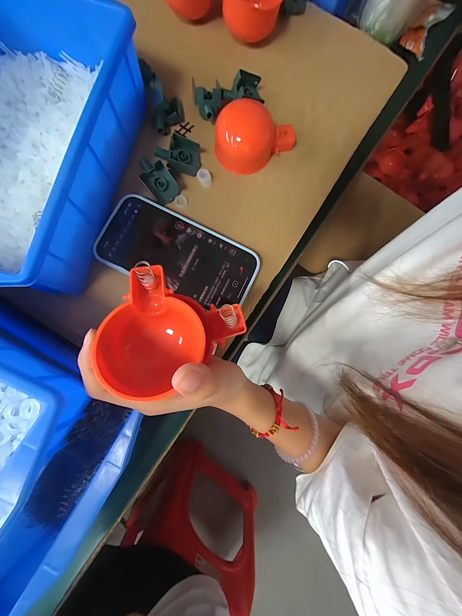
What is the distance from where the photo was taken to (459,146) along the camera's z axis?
1.763 ft

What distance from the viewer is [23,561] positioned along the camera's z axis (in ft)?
0.649

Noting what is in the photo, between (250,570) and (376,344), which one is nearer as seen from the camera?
(376,344)

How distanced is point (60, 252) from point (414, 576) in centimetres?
30.1

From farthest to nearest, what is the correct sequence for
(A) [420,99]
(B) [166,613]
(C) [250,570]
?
(C) [250,570] > (A) [420,99] > (B) [166,613]

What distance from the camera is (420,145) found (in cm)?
58.2

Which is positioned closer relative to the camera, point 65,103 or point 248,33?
point 65,103

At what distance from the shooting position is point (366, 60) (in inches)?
11.19

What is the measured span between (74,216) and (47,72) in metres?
0.176

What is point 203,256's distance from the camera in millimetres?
233

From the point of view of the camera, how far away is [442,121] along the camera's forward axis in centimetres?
57.6

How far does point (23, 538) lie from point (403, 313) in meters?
0.401

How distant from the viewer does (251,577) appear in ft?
1.944

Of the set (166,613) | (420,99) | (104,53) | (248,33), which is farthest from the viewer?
(420,99)

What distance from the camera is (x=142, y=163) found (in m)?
0.238

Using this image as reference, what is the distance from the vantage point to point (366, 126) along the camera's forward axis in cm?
28.3

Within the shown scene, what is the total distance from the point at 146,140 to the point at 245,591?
883mm

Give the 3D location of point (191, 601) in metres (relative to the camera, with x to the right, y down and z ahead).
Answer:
(-0.068, 0.506, 0.413)

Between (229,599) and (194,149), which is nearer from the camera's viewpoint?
(194,149)

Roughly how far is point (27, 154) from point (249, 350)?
14.60 inches

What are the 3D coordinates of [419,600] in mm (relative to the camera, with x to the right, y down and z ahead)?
(94, 146, 120)

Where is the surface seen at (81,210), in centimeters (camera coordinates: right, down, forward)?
(-12.3, -8.0, 19.7)

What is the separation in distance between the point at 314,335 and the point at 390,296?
0.107 meters
